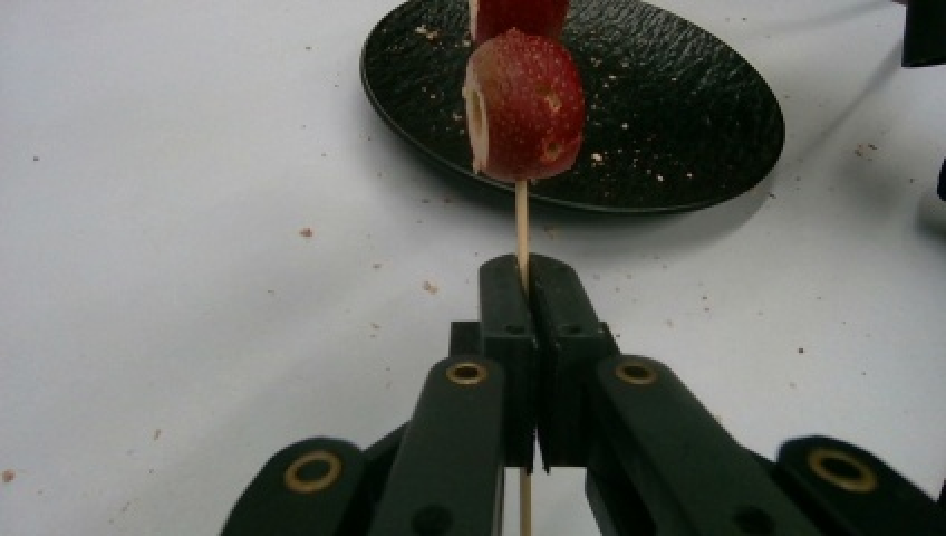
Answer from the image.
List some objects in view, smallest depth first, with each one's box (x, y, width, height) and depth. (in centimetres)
- red fruit piece: [462, 29, 123, 152], 9.3 cm
- black plate: [361, 0, 424, 214], 24.6 cm

